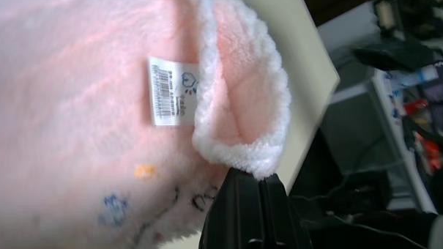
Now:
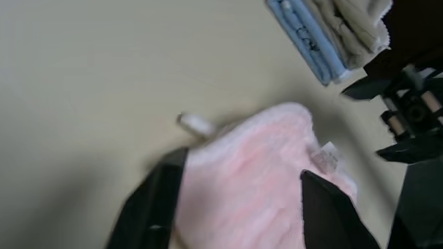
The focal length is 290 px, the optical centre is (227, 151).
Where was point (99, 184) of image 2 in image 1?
out of view
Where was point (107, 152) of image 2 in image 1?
out of view
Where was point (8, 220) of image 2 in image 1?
out of view
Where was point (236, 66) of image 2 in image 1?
out of view
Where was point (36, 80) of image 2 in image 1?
out of view
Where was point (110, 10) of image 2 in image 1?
out of view
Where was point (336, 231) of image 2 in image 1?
on the gripper
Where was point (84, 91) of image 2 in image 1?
out of view
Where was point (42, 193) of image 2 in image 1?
out of view
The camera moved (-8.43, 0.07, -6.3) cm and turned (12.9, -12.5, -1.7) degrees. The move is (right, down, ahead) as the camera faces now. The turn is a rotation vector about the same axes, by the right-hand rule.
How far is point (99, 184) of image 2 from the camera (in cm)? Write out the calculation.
In image 1: out of view, so can't triangulate
Depth by eye ≈ 17.3 cm
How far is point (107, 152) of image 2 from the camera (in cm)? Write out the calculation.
In image 1: out of view, so can't triangulate
Depth by eye ≈ 18.3 cm
